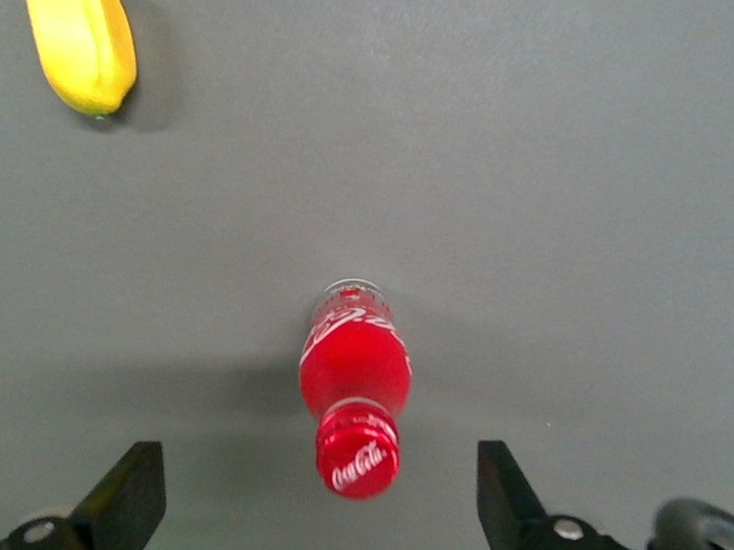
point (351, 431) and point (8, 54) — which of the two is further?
point (8, 54)

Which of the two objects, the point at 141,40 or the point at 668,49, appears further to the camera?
the point at 668,49

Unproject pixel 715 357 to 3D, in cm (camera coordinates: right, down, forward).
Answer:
(23.6, 5.6, 36.8)

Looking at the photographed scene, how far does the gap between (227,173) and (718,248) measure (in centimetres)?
32.1

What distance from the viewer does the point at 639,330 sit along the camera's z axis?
0.36 meters

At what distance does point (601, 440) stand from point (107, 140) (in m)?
0.38

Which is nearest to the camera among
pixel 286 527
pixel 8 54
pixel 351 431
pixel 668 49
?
pixel 351 431

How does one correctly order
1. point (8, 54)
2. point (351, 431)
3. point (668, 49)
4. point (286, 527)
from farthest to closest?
point (286, 527), point (668, 49), point (8, 54), point (351, 431)

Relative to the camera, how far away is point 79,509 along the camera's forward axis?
0.10 meters

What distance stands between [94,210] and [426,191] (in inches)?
8.20

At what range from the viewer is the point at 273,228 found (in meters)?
0.33

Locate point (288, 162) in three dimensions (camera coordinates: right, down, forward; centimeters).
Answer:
(-4.9, -7.0, 32.8)

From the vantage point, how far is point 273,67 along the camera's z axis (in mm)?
318

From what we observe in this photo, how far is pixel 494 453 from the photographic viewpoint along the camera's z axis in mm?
129

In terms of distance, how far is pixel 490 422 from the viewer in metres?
0.36

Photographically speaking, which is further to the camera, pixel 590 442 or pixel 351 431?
pixel 590 442

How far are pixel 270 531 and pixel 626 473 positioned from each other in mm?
253

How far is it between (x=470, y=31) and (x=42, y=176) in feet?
0.91

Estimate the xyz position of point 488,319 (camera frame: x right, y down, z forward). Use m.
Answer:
(0.079, 0.030, 0.353)

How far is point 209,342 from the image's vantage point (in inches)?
13.55

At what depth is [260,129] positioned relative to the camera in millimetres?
324

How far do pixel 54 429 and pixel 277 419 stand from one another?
0.15 m

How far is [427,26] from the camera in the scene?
0.32 metres
